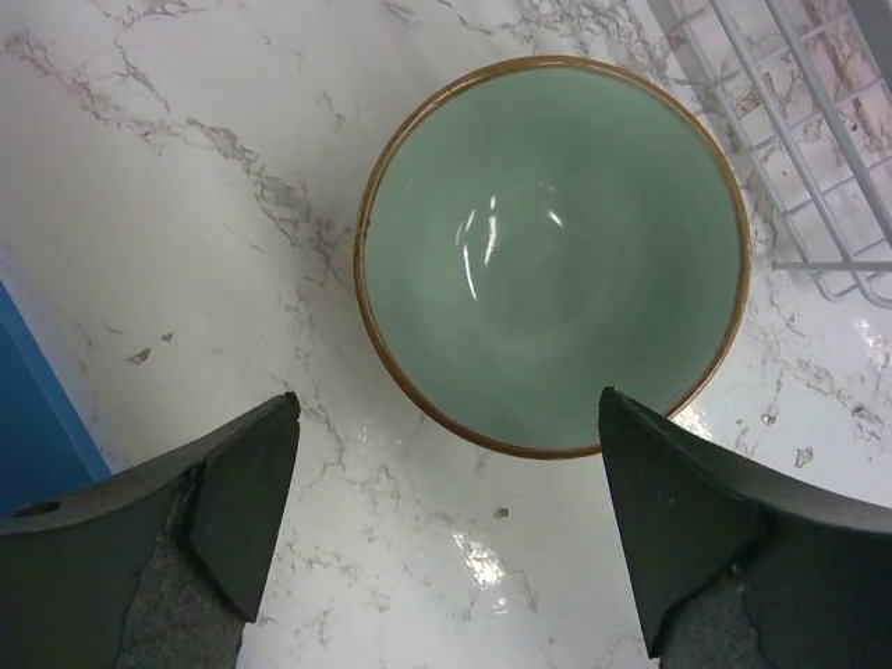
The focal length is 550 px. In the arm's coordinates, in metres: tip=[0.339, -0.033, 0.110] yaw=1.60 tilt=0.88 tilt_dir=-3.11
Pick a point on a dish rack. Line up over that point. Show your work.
Dish rack: pixel (818, 149)
Going straight down, the gripper lands at: (449, 397)
Error right in the picture ≈ 0.168 m
Error up in the picture ≈ 0.103 m
Picture right, in the arm's axes = (cos(yaw), sin(yaw)) = (cos(1.60), sin(1.60)) = (-0.029, 1.000)
Picture up, in the arm's axes = (-sin(yaw), cos(yaw)) = (-1.000, -0.029)
Move = error right × picture right + error up × picture up = 0.168 × (-0.029, 1.000) + 0.103 × (-1.000, -0.029) = (-0.108, 0.165) m
New position = tip + move = (0.339, -0.033) + (-0.108, 0.165) = (0.231, 0.132) m
Distance to move = √((-0.108)² + 0.165²) = 0.197 m
Lined up before moving (within 0.02 m)? 0.197 ≥ 0.02, so no
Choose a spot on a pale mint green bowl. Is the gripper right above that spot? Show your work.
Pale mint green bowl: pixel (552, 247)
Going straight down, the gripper lands at: (449, 397)
Error right in the picture ≈ 0.039 m
Error up in the picture ≈ 0.053 m
Picture right, in the arm's axes = (cos(yaw), sin(yaw)) = (cos(1.60), sin(1.60)) = (-0.029, 1.000)
Picture up, in the arm's axes = (-sin(yaw), cos(yaw)) = (-1.000, -0.029)
Move = error right × picture right + error up × picture up = 0.039 × (-0.029, 1.000) + 0.053 × (-1.000, -0.029) = (-0.054, 0.037) m
New position = tip + move = (0.339, -0.033) + (-0.054, 0.037) = (0.285, 0.004) m
Distance to move = √((-0.054)² + 0.037²) = 0.065 m
Lined up (within 0.02 m)? 0.065 ≥ 0.02, so no
